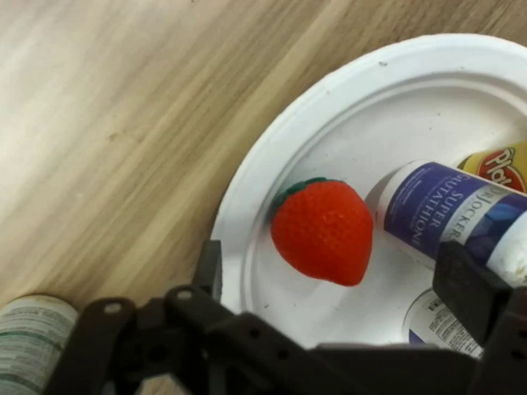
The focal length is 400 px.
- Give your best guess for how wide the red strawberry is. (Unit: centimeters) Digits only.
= 4.2
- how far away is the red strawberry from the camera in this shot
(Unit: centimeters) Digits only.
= 16.4
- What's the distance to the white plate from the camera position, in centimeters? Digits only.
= 19.2
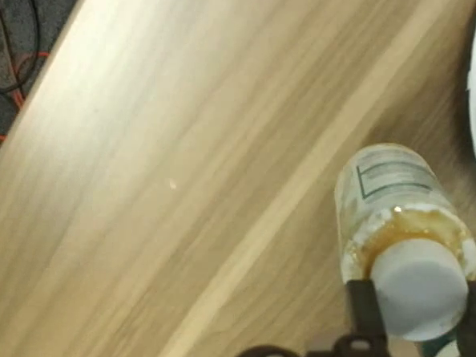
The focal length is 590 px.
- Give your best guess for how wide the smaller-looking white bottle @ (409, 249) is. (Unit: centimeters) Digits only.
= 4.0
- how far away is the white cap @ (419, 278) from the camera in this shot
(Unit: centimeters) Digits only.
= 16.3
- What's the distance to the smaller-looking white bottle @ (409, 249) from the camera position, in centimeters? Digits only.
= 16.6
